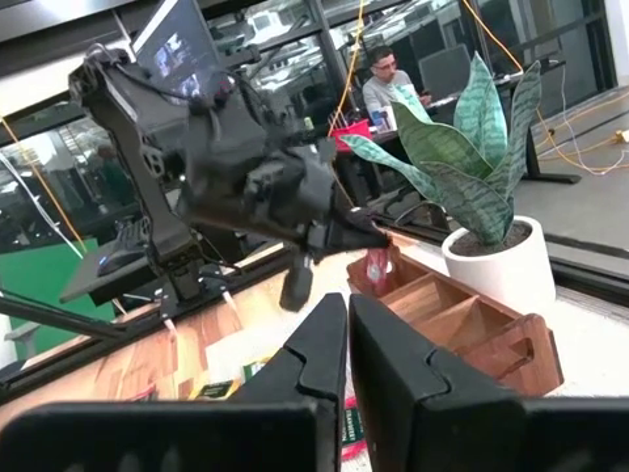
Input: quick q: the spot at pixel (278,320) farther from cam than the spot at pixel (74,154)?
Output: No
Input: Give me the range from the camera to the spot at pixel (88,62).
Output: 20.1 inches
Input: Next, the distance between the spot at pixel (74,154) and the spot at pixel (88,62).
Output: 132.1 inches
Input: Say the depth of the spot at pixel (486,168).
Output: 14.5 inches
